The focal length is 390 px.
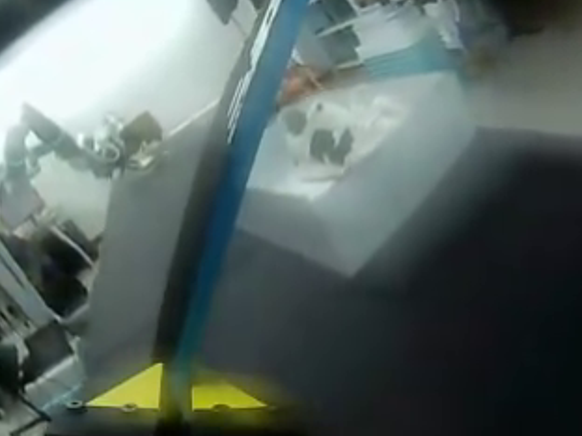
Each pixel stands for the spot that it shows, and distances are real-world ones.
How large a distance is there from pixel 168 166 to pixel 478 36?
2820 mm

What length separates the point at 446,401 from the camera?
241mm

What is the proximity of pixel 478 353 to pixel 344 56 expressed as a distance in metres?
5.158

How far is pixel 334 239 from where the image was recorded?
399 millimetres

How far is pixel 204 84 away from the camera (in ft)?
14.650

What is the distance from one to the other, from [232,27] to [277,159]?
14.561 ft

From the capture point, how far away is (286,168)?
0.744 metres

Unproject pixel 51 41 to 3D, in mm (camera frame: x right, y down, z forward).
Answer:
(-2621, -2096, 3583)

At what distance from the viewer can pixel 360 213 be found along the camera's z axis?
41.0 cm

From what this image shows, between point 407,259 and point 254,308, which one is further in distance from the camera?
point 254,308

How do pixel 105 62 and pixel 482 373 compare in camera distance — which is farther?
pixel 105 62

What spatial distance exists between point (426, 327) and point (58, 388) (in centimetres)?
194.6

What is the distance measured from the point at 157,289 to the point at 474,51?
3.193 meters

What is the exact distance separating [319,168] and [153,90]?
4.154 meters

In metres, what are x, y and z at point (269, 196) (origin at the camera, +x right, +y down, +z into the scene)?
(-0.025, -0.025, 0.460)

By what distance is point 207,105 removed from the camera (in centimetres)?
453.5

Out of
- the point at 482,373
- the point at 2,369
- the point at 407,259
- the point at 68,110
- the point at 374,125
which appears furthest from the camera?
the point at 68,110

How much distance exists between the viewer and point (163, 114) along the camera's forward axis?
14.128 feet

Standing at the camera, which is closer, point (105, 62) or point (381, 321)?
point (381, 321)

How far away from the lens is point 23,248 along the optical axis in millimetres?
3197

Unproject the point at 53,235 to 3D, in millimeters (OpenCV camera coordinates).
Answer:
(-2648, 201, 3842)

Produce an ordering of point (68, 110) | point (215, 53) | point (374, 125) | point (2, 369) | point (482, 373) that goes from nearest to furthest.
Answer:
point (482, 373) → point (374, 125) → point (2, 369) → point (68, 110) → point (215, 53)

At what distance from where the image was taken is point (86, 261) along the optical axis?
4071mm
